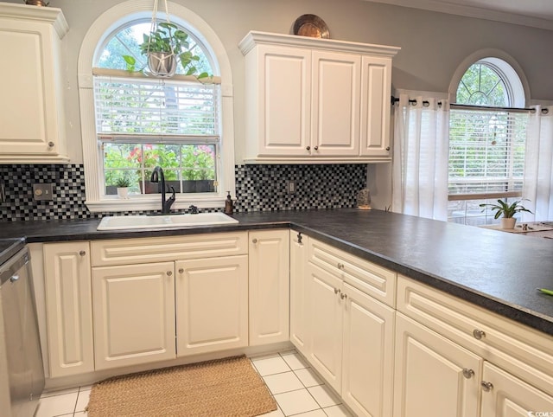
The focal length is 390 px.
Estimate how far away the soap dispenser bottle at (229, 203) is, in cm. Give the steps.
Edge pixels: (229, 191), (228, 214)
True size ≈ 18.0 cm
Size in pixels = √((229 − 228)² + (214 − 191)²) = 23 px
Depth = focal length × true size ÷ size in pixels = 390 × 18.0 ÷ 23 = 305.2 cm
